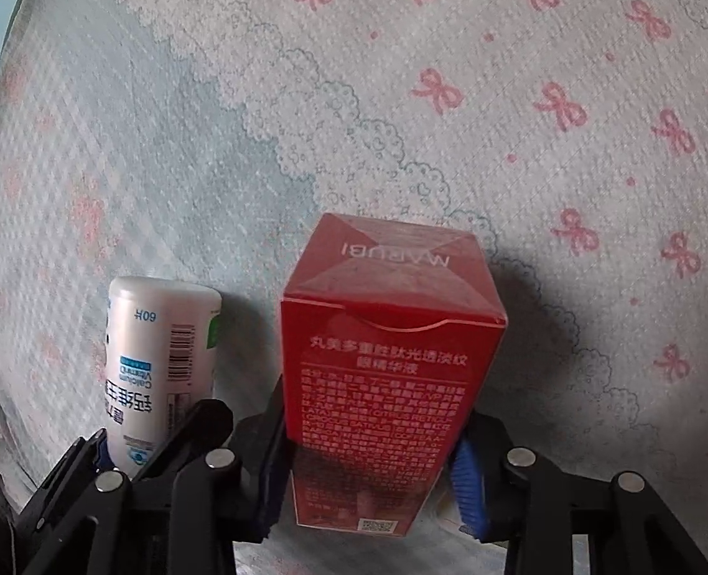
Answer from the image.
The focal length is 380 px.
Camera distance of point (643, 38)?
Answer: 0.073m
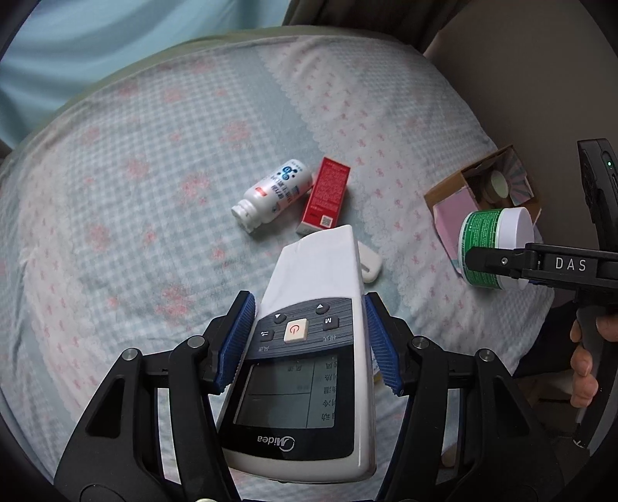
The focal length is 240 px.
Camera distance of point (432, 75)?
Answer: 0.537m
